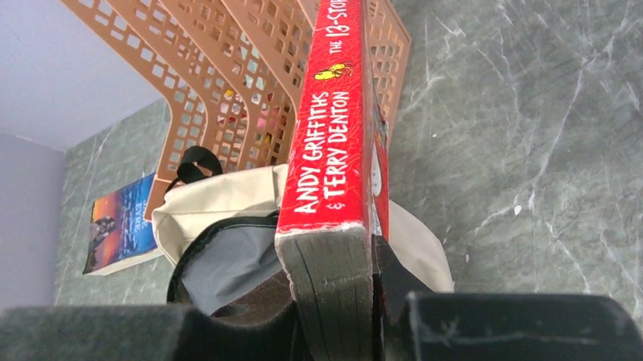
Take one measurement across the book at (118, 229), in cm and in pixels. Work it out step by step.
Real span ≈ 14.8 cm
Edges: (116, 191), (122, 269)
Span in pixels = sqrt((122 - 116)^2 + (269 - 191)^2) = 78 px
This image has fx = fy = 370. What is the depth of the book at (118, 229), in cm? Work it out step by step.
Distance = focal length * real span / span in pixels = 370 * 14.8 / 78 = 70.2 cm
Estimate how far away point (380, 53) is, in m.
0.438
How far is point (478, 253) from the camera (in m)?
0.408
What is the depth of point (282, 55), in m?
0.398
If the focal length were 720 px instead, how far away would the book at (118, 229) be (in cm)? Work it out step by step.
Distance = focal length * real span / span in pixels = 720 * 14.8 / 78 = 136.6 cm
